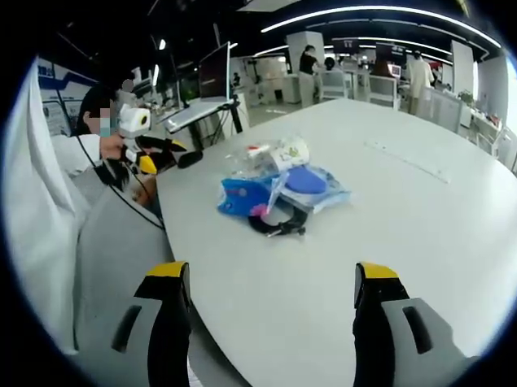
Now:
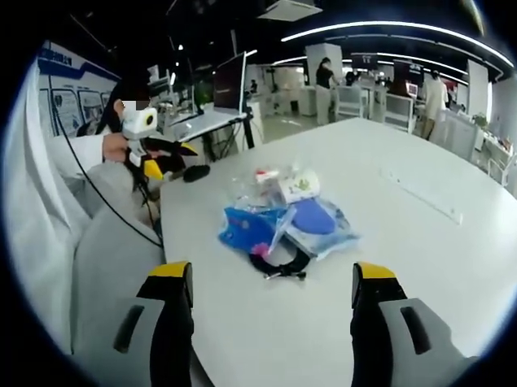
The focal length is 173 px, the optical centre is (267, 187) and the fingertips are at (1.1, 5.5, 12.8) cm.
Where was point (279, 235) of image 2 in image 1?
[275, 196]
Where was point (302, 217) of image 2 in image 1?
[295, 181]
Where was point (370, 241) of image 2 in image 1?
[361, 198]
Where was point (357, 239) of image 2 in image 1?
[348, 193]
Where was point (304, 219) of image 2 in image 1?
[297, 182]
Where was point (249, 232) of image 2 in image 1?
[247, 198]
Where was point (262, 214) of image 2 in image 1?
[257, 179]
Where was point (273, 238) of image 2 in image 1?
[270, 198]
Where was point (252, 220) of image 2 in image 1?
[249, 187]
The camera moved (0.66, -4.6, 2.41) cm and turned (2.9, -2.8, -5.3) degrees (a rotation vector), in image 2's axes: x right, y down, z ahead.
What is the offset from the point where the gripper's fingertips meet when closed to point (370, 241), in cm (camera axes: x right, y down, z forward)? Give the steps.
Match in image 1: (361, 198)
Lens distortion: too large to triangulate
Estimated depth: about 26.7 cm
Right of the camera: about 18.9 cm
Down from the camera: about 10.1 cm
Offset = (right, down, depth) - fingertips = (18.9, 10.1, 26.7) - (1.1, 5.5, 12.8) = (17.8, 4.6, 13.9) cm
Between the fingers? no
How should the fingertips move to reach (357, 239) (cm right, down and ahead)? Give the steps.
Match in image 1: (348, 193)
Lens distortion: too large to triangulate
Estimated depth: about 24.1 cm
Right of the camera: about 14.3 cm
Down from the camera: about 8.4 cm
Offset = (right, down, depth) - fingertips = (14.3, 8.4, 24.1) - (1.1, 5.5, 12.8) = (13.2, 2.9, 11.3) cm
Between the fingers? no
